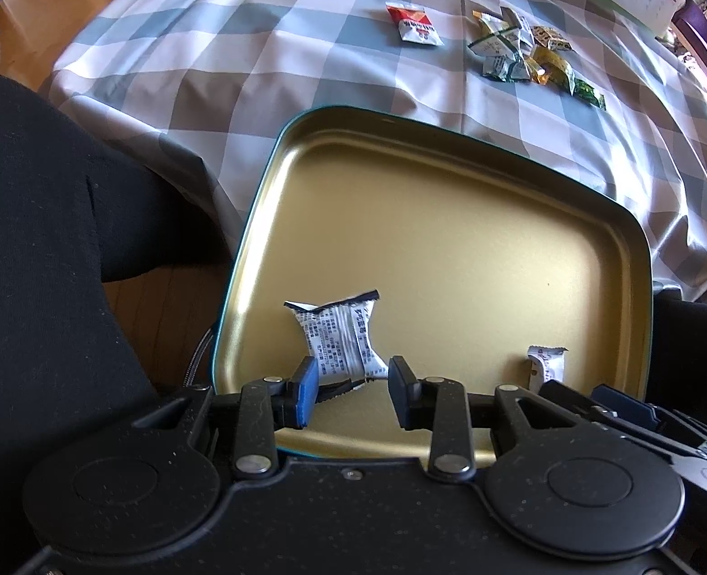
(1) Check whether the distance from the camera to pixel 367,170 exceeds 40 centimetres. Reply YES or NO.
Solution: NO.
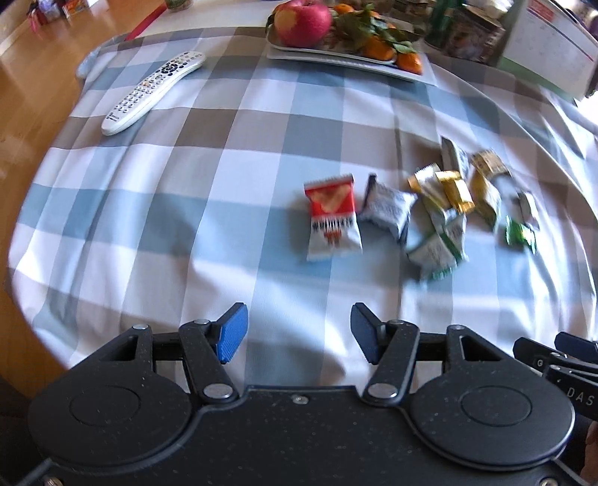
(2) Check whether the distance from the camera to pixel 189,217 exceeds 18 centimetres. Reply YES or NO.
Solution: YES.
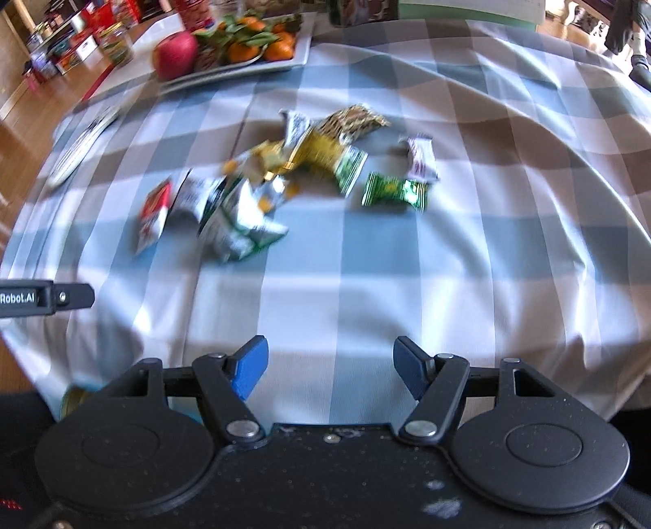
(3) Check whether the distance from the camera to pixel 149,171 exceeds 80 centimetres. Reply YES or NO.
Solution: NO.
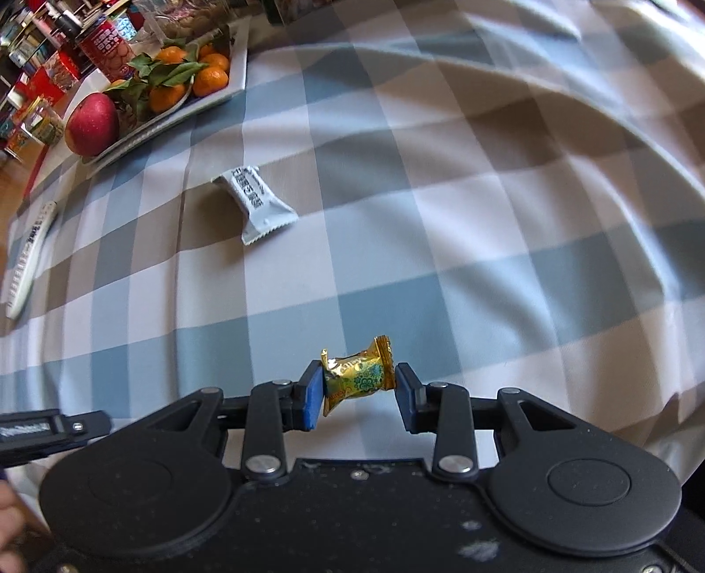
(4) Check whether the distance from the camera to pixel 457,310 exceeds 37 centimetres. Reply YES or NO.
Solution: NO.
